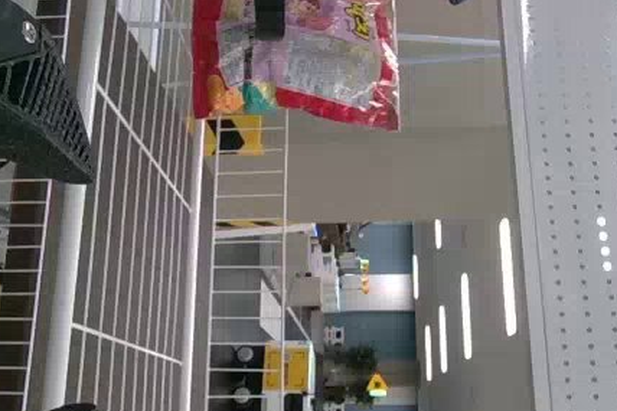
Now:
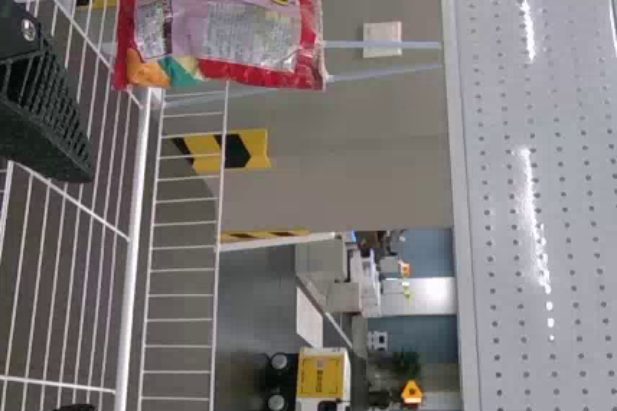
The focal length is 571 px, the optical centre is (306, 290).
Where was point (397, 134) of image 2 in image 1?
hidden
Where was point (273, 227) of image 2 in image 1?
[255, 216]
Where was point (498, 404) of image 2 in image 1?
[566, 375]
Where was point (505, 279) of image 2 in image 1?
[569, 257]
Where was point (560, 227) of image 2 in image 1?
out of view
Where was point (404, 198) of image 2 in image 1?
[390, 190]
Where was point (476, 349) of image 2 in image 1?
[544, 323]
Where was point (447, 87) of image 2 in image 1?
[510, 72]
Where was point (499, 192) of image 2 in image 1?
[562, 174]
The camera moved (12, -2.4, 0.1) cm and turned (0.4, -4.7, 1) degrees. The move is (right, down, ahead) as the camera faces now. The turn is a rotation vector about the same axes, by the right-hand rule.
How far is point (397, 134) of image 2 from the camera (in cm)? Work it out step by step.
Same point in image 1: hidden, so can't triangulate
Depth ≈ 169.5 cm
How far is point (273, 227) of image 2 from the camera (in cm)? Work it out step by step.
Same point in image 1: (255, 216)
Lens distortion: small
Without the rotation = (255, 216) rotated by (-0.4, 4.7, -1) degrees = (301, 221)
Shift in x = 301 - 273 = 28 px
Pixels from centre = 301 - 306 = -5 px
Depth = (focal length * move right - pixels from centre * move ahead) / shift = (571 * 12 - (-5) * 0.1) / 28 = (6852 - (-0.5)) / 28 = 6852.5 / 28 = 244.7 cm
